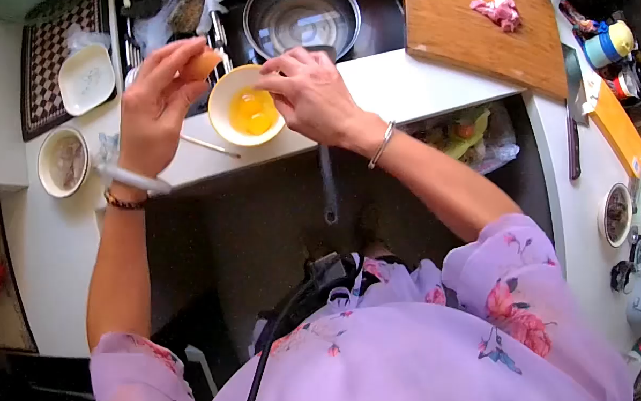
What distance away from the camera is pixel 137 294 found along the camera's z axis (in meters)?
0.296

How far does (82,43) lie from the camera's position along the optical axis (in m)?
0.498

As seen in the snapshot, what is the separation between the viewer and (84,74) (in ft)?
1.742

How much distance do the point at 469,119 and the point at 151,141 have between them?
0.642 m

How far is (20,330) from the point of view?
0.530 metres

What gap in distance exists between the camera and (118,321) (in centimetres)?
28.5

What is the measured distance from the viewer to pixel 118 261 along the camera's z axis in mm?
285

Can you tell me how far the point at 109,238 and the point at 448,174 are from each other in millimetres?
357

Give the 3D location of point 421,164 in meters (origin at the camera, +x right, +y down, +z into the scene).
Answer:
(0.106, -0.035, 0.334)

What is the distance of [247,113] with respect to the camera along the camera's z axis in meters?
0.535

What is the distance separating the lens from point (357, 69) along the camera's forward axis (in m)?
0.549

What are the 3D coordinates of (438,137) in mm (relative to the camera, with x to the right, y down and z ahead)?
(259, -130, 675)

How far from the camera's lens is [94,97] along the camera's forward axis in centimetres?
54.7

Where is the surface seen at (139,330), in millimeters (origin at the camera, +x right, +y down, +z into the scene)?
(-192, 149, 305)
